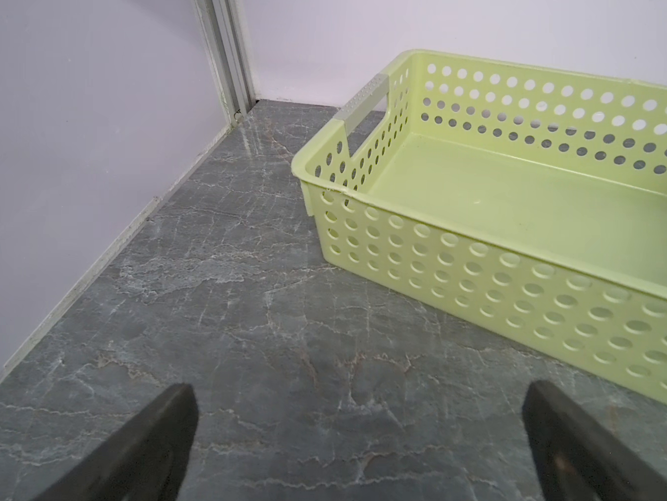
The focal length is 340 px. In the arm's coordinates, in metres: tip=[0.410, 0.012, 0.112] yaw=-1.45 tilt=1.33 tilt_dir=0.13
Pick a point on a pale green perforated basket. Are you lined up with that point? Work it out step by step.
Pale green perforated basket: at (540, 291)
Where the gripper would land if lowered vertically: (355, 499)
Gap right in the picture ≈ 0.096 m
Gap up in the picture ≈ 0.065 m
Picture right, in the arm's axes = (cos(yaw), sin(yaw)) = (cos(-1.45), sin(-1.45)) = (0.121, -0.993)
Picture up, in the arm's axes = (-sin(yaw), cos(yaw)) = (0.993, 0.121)
Move = gap right · picture right + gap up · picture up = 0.096 · (0.121, -0.993) + 0.065 · (0.993, 0.121) = (0.076, -0.087) m
New position = tip + move = (0.410, 0.012) + (0.076, -0.087) = (0.486, -0.075) m
Distance to move = √(0.076² + (-0.087)²) = 0.116 m
Lined up (within 0.02 m)? 0.116 ≥ 0.02, so no
